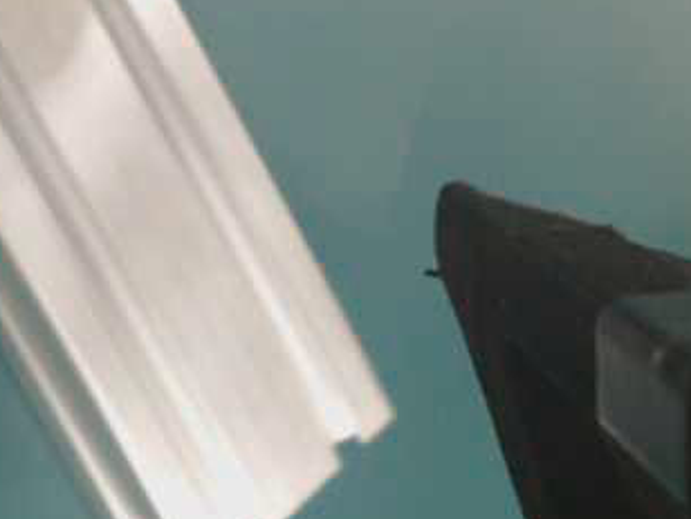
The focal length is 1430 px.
### Depth check: which is nearer the camera, the point at 216,475 or the point at 582,82? Answer in a sentence.
The point at 216,475 is closer to the camera.

### does the point at 613,207 exceed 20 centimeters in distance from the camera
Return a boolean.
True

### Out of the point at 476,23 and the point at 41,439, which one is the farther away? Tell me briefly.
The point at 476,23.

### How far away from the viewer does the point at 185,239 sit? Report lengths in cm. Answer in a sentence.
The point at 185,239 sits about 28.4 centimeters away.

